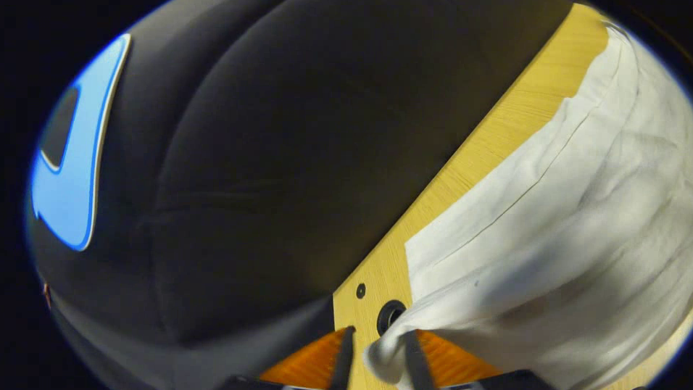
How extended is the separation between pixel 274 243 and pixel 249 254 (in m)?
0.03

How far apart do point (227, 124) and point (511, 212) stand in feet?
0.77

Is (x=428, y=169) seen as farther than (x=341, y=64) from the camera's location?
Yes

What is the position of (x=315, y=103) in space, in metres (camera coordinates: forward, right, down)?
(0.167, -0.025, -0.081)

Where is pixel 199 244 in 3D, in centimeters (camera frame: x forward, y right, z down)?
(20.4, -15.6, 5.2)

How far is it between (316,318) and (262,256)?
0.700 ft

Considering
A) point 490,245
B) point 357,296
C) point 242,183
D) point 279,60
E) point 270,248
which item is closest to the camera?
point 279,60

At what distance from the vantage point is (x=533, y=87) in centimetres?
18.0

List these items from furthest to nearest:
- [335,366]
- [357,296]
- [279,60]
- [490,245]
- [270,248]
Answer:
1. [357,296]
2. [270,248]
3. [490,245]
4. [279,60]
5. [335,366]

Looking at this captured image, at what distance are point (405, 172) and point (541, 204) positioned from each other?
0.476ft

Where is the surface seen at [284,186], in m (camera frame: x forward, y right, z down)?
(0.205, -0.056, -0.009)

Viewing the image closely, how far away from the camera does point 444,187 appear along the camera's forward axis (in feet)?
0.83

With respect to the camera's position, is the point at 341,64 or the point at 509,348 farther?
the point at 341,64

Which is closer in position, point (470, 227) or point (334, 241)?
point (470, 227)

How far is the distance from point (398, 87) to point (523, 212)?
155 mm

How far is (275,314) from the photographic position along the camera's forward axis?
336mm

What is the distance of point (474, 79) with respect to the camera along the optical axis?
0.615ft

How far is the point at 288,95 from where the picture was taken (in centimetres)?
15.6

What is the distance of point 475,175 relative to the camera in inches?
8.63

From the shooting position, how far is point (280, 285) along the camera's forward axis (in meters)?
0.29

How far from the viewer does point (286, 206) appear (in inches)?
8.62

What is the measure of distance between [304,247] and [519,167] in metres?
0.25

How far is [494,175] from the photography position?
0.19 metres
